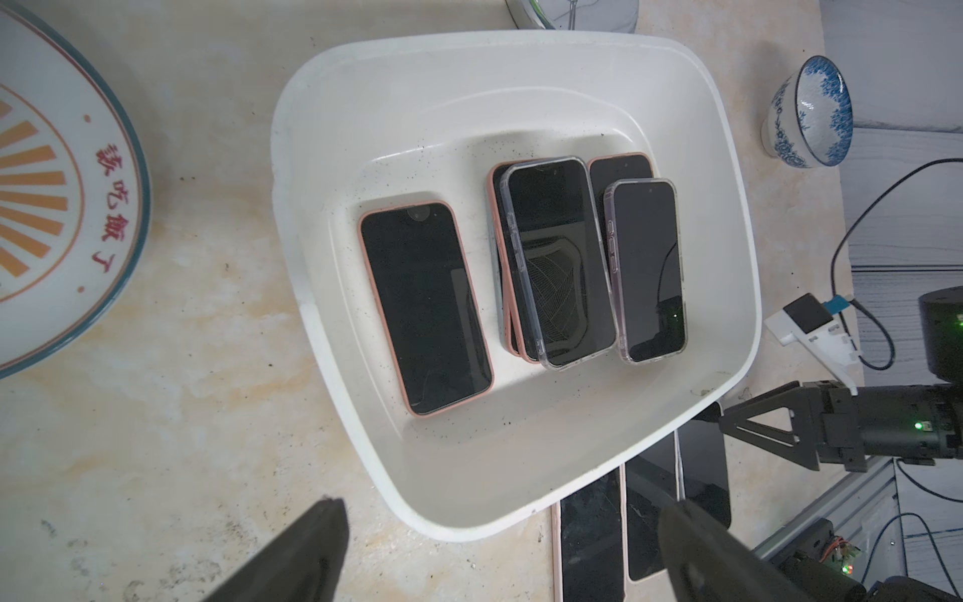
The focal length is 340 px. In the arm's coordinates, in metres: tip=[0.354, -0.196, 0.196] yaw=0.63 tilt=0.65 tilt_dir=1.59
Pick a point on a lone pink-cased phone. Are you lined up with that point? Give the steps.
Lone pink-cased phone: pixel (425, 307)
Spot straight below the gripper: (399, 397)
Error right in the image ≈ 0.018 m
Error up in the image ≈ 0.064 m
Image right, in the arm's axes = (cos(yaw), sin(yaw)) = (cos(0.63), sin(0.63)) = (0.808, 0.589)
Image up, in the arm's axes = (-sin(yaw), cos(yaw)) = (-0.589, 0.808)
Move = error right * image right + error up * image up = 0.018 * (0.808, 0.589) + 0.064 * (-0.589, 0.808) = (-0.023, 0.062) m
Goal = tip + move = (0.354, -0.196) + (-0.023, 0.062) = (0.331, -0.134) m
Length of the move = sqrt((-0.023)^2 + 0.062^2) = 0.066 m
Lined up (within 0.02 m)? 0.066 >= 0.02, so no
